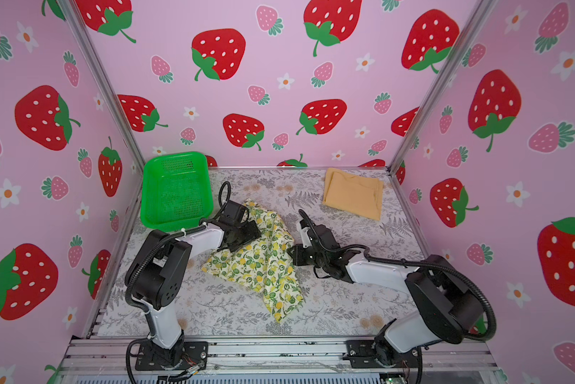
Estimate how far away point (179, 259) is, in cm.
50.0
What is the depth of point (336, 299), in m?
0.860
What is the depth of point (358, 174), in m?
1.228
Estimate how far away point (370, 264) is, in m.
0.597
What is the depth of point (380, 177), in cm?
121.3
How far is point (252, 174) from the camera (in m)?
1.223
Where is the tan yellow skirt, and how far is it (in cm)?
(363, 196), 112.2 cm
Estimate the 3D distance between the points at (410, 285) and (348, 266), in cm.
17.8
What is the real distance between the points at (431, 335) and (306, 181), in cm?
77.1
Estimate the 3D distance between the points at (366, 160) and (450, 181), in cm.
39.0
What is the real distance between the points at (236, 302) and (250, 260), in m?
0.151
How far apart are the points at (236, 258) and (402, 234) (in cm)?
65.5
